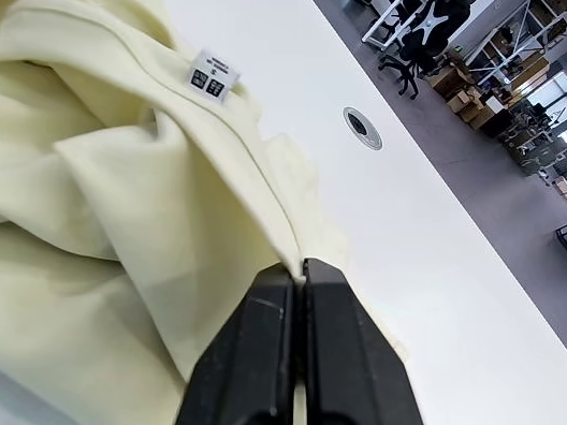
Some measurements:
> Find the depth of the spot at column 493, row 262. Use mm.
Roughly 385 mm from the viewpoint.
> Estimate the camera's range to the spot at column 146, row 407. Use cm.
That's 10.7 cm.
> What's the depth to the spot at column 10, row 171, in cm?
The camera is 11.5 cm from the spot at column 10, row 171.
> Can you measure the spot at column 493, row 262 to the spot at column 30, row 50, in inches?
I'd say 17.7 in.
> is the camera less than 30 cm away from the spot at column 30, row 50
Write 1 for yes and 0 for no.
1
